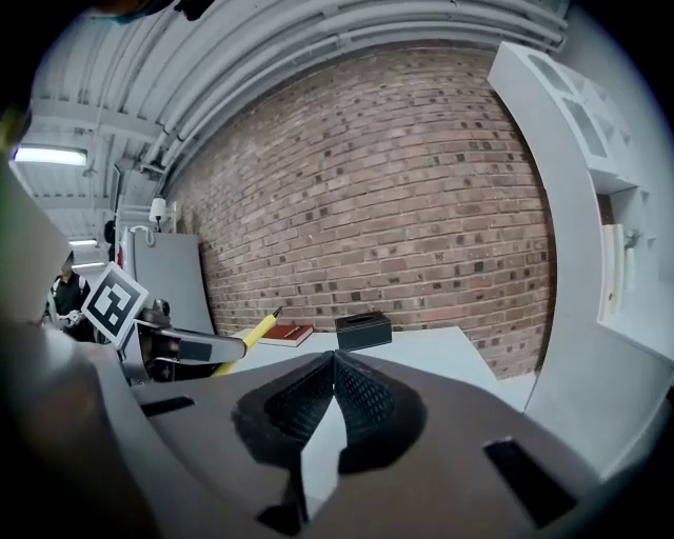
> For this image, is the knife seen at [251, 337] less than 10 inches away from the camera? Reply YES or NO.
YES
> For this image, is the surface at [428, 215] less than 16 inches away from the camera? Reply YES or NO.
NO
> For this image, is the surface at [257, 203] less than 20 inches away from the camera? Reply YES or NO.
NO
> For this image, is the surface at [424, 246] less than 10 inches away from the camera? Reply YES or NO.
NO
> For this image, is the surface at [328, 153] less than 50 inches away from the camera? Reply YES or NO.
YES
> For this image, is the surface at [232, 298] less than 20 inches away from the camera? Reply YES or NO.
NO
